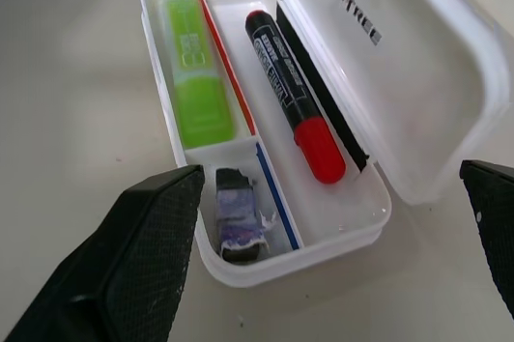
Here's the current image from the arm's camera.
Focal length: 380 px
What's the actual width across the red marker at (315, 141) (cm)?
1.7 cm
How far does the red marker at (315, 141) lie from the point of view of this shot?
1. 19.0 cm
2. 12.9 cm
1
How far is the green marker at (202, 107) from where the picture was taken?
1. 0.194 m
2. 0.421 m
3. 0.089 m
1
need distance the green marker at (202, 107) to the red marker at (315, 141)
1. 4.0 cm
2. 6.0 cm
2
